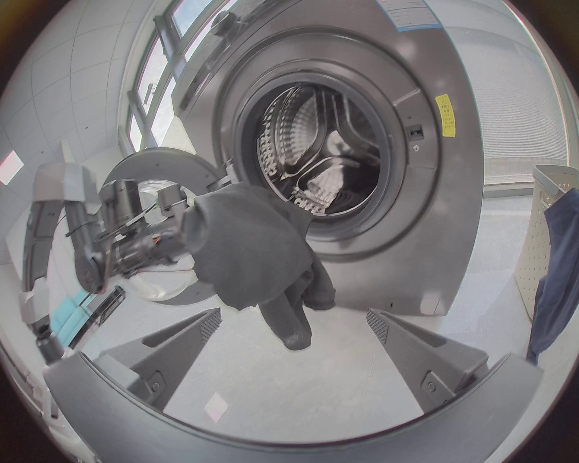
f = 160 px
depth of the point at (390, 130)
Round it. ~16 cm
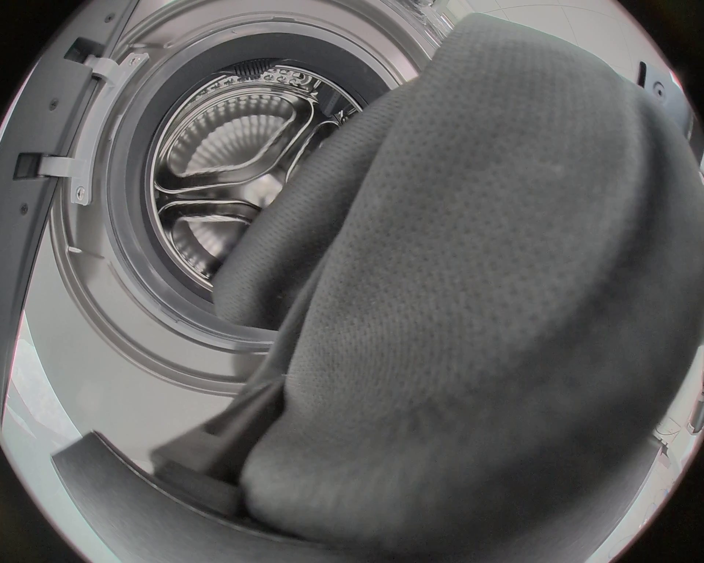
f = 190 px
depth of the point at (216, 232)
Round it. ~35 cm
